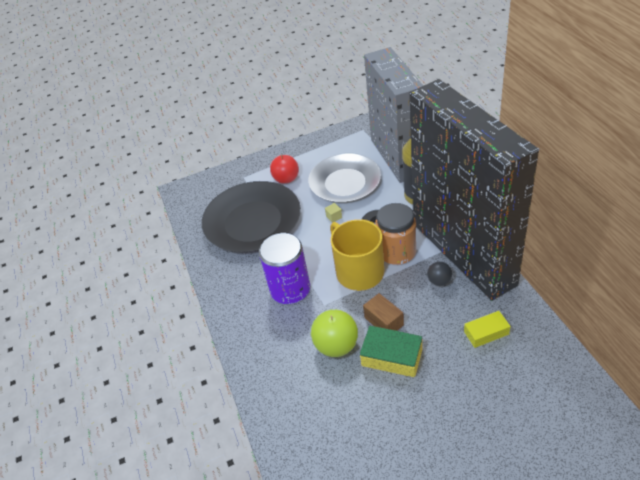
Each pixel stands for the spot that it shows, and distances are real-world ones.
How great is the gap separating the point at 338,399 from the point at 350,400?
0.061 feet

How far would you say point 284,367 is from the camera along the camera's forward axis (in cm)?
105.4

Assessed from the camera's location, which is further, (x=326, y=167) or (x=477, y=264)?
(x=326, y=167)

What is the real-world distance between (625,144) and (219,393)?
1.432 metres

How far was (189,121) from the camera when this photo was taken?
3212 mm

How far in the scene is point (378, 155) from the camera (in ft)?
4.563

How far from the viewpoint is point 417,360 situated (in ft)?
3.303

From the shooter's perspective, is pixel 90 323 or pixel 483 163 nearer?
pixel 483 163

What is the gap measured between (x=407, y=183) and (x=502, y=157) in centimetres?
36.4

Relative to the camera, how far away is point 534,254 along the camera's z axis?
178.6 cm

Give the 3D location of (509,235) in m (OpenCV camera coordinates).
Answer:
(0.289, -0.007, 0.992)

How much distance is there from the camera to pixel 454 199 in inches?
41.32

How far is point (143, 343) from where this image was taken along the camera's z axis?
2304 mm

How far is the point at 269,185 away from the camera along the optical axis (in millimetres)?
1338

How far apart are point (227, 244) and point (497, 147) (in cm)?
55.7

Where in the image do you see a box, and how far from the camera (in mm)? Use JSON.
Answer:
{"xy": [471, 186], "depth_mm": 984}

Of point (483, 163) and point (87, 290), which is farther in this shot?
point (87, 290)

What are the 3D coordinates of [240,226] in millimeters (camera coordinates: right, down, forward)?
(-157, -27, 1287)
